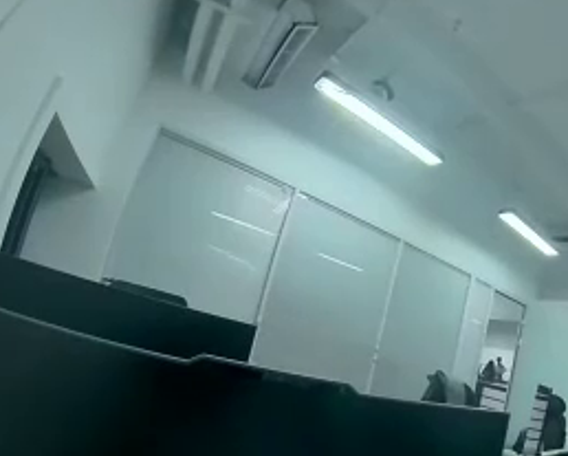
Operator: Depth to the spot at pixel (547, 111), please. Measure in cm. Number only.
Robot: 241
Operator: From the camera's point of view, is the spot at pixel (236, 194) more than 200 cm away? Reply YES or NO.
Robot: YES.
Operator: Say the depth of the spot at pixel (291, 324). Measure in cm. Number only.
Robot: 288
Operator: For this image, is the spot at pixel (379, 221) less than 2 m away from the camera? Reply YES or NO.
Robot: NO.
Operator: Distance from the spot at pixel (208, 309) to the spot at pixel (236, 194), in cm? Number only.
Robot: 93
